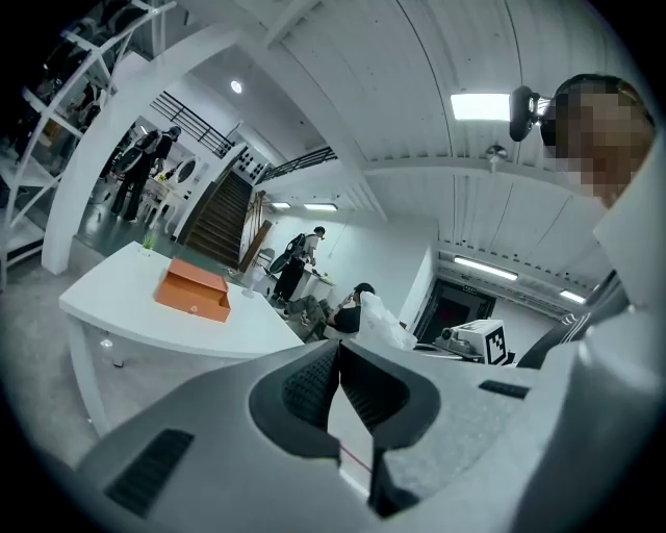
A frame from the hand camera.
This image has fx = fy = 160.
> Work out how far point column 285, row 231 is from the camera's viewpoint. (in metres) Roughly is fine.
4.89 m
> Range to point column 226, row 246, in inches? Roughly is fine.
122 in
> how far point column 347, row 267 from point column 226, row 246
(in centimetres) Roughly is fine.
271 cm
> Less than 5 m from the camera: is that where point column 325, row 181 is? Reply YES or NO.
YES
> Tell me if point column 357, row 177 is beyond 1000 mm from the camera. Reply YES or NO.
YES
